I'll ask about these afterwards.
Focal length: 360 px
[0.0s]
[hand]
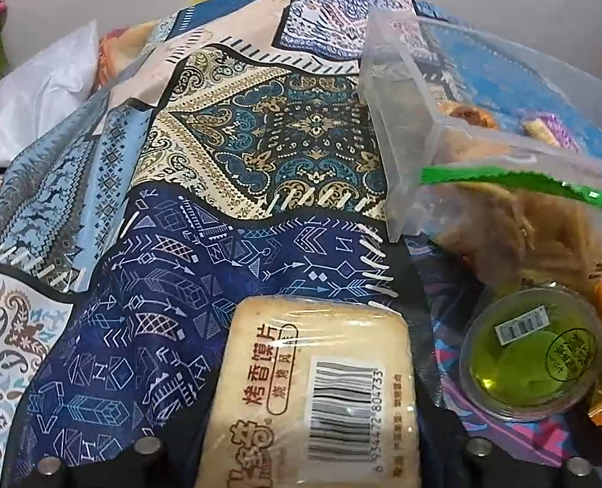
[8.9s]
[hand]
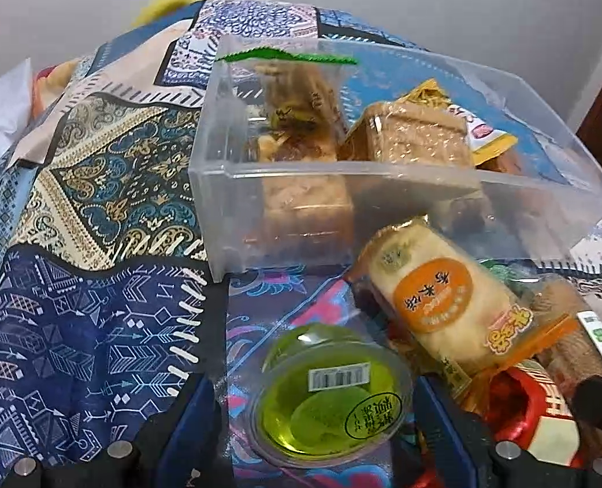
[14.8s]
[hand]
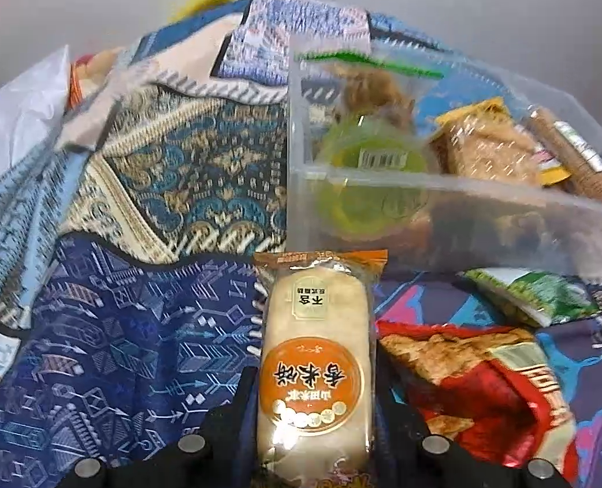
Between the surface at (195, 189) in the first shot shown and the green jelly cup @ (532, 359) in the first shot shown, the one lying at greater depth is the surface at (195, 189) in the first shot shown.
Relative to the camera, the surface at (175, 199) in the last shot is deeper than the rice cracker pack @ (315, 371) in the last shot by 127 millimetres.
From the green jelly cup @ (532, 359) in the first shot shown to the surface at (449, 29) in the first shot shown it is 237 millimetres.
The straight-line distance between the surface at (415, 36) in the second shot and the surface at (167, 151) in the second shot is 1366 millimetres.
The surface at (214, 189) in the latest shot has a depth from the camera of 226 millimetres.
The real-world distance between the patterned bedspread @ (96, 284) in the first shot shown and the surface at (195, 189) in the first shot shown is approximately 72 millimetres.
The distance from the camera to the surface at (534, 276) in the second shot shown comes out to 192 millimetres.
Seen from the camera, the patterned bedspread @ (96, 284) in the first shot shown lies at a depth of 160 millimetres.
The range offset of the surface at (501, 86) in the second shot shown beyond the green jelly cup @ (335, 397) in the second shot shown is 152 millimetres.
